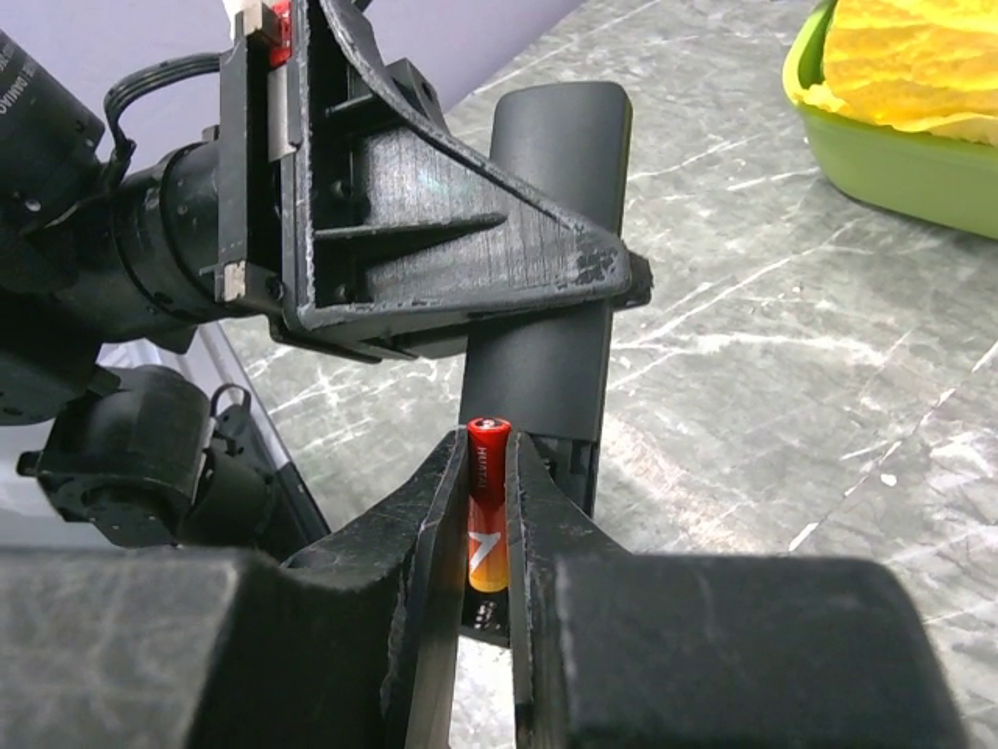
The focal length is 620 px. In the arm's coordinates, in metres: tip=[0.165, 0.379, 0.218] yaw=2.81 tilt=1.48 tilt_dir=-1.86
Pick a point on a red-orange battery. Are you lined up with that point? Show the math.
Red-orange battery: pixel (487, 433)
Spot straight below the gripper: (488, 447)
Gap right in the picture ~ 0.004 m
Gap up in the picture ~ -0.002 m
Picture right, in the arm's axes = (cos(yaw), sin(yaw)) = (cos(2.81), sin(2.81)) = (-0.946, 0.326)
Picture up, in the arm's axes = (-sin(yaw), cos(yaw)) = (-0.326, -0.946)
Move = gap right * picture right + gap up * picture up = 0.004 * (-0.946, 0.326) + (-0.002) * (-0.326, -0.946) = (-0.003, 0.003) m
Target = tip + move = (0.165, 0.379) + (-0.003, 0.003) = (0.162, 0.382) m
Length of the move = sqrt((-0.003)**2 + 0.003**2) = 0.004 m
Lined up (within 0.02 m)? 0.004 < 0.02, so yes
